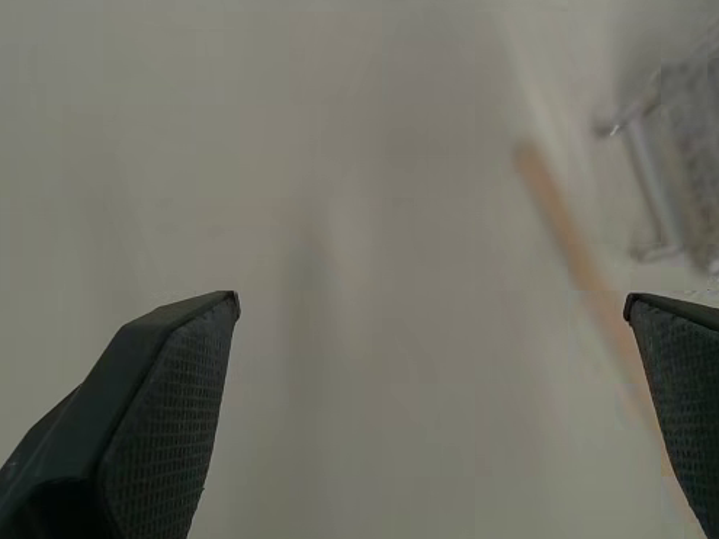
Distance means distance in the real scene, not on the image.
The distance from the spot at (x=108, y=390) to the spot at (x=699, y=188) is 0.237 metres.
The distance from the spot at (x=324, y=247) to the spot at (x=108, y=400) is 0.141 metres.
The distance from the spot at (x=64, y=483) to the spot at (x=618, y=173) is 0.228 metres.
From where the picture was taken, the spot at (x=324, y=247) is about 0.202 metres away.
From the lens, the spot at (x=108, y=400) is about 0.063 metres away.
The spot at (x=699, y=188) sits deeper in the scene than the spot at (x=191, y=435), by 0.148 metres.
